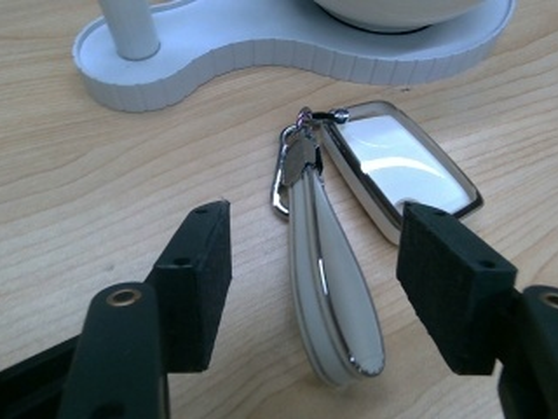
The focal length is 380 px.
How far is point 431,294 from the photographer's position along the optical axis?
0.09 metres

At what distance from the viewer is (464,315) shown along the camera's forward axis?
0.07 m

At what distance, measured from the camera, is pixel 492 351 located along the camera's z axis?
7.7cm

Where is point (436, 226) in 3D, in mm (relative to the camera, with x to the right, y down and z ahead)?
(37, 4, 88)

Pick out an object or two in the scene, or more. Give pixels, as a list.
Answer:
- key fob [398, 166]
- metal clip [293, 166]

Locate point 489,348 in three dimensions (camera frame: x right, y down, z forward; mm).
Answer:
(43, 28, 76)

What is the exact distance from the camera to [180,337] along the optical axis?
7.7 cm

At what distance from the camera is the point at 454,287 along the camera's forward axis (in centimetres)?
7.8

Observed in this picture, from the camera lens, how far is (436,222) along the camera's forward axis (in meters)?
0.09

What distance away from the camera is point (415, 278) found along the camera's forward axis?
9.4 cm

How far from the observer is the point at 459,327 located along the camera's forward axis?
0.253 ft
